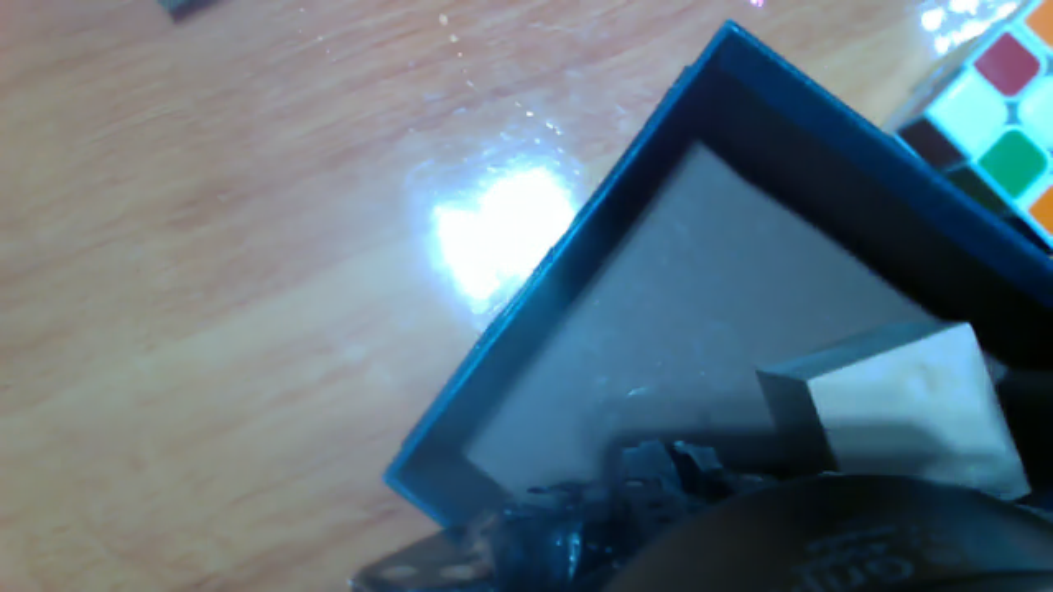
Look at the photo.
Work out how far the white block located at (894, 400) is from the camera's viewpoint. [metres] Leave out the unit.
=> 0.203
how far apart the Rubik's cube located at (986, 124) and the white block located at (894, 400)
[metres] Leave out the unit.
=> 0.080
